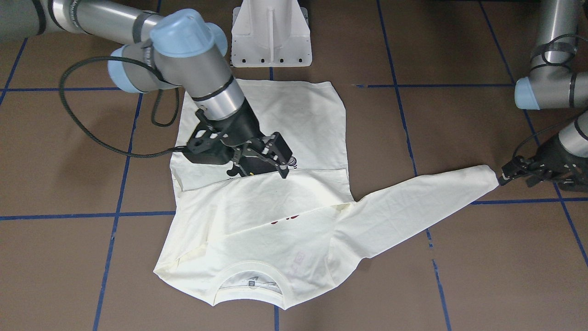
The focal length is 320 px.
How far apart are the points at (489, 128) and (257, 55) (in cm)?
76.2
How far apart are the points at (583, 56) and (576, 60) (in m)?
0.035
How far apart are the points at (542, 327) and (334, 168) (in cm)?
62.0
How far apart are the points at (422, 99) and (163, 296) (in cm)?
92.0
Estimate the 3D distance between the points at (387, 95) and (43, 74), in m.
1.070
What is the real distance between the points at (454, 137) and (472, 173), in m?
0.132
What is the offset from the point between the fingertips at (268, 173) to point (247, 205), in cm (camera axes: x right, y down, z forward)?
-6.9, 8.8, 18.9
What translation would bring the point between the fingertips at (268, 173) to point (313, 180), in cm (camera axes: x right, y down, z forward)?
10.4, 2.2, 20.9
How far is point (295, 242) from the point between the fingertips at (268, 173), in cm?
23.9
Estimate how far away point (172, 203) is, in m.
0.823
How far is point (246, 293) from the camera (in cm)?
74.4
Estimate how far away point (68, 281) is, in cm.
74.4
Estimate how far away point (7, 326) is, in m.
0.697
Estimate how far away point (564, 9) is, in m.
0.716
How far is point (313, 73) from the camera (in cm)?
102.3
